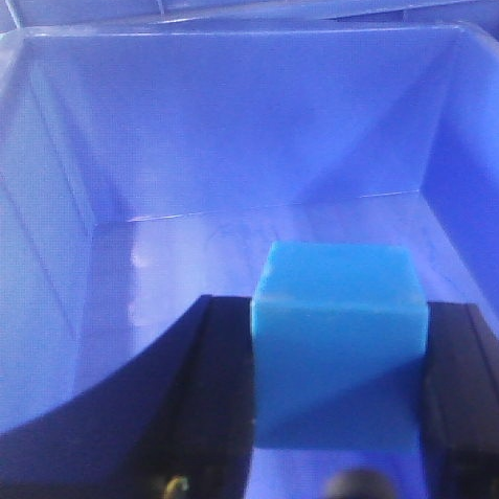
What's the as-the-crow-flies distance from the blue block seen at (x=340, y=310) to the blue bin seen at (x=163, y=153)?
around 36 centimetres
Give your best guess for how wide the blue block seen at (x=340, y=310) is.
around 3 centimetres
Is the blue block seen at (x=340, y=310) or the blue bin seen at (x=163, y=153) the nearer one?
the blue block
